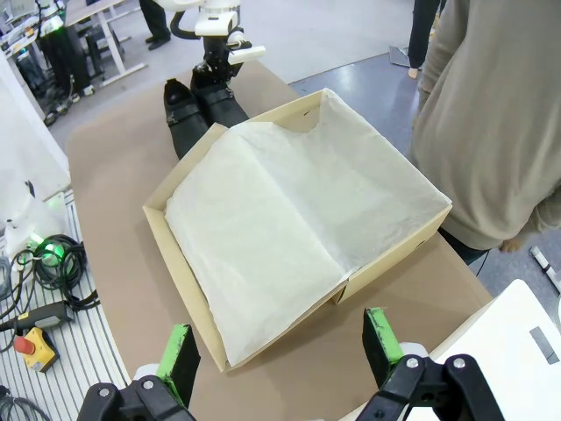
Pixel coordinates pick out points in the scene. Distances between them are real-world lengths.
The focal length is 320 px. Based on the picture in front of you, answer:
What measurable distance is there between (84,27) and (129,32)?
0.791m

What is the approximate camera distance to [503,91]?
334 mm

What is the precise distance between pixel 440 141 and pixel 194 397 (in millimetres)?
585

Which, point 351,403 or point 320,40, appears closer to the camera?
point 351,403

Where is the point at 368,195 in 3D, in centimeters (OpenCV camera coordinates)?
(14.8, -4.0, 49.7)

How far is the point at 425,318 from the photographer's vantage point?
0.435 metres

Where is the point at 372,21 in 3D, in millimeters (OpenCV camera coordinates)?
(807, -1667, 2241)

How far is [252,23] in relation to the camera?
8.123ft

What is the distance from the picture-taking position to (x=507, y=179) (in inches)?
15.44

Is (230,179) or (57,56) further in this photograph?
(57,56)

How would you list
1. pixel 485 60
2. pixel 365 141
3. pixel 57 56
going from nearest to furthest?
pixel 485 60 < pixel 365 141 < pixel 57 56

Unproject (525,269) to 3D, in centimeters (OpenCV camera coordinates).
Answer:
(109.4, 21.6, 108.7)

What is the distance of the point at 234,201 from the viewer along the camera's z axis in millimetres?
457

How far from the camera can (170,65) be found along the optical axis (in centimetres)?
214.6

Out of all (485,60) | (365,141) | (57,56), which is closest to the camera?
(485,60)

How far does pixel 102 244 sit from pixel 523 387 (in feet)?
2.549

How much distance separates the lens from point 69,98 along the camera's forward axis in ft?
6.932

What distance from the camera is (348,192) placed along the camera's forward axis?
51.2 cm

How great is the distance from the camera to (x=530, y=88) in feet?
0.960

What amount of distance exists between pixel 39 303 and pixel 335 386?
0.680 m

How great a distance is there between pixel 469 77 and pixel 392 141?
1.320 m

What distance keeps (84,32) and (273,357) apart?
114.73 inches

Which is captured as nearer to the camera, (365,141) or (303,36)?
(365,141)
